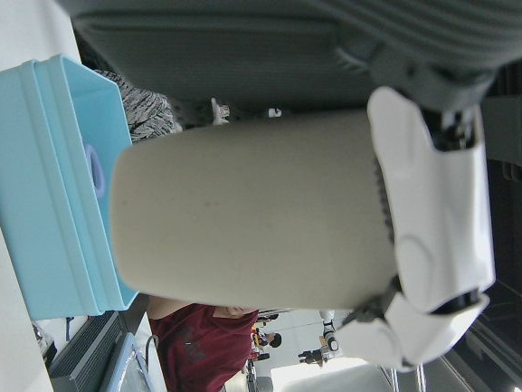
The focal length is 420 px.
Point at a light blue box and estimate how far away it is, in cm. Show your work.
Position in the image: (36, 112)
Endpoints: (31, 61), (99, 313)
Size in pixels = sqrt((99 - 31)^2 + (313 - 61)^2) = 261 px
Real size ≈ 31.3 cm
Depth = focal length * real size / size in pixels = 420 * 31.3 / 261 = 50.4 cm
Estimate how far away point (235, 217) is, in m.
0.125
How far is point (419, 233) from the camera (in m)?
0.091
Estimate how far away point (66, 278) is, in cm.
52.6
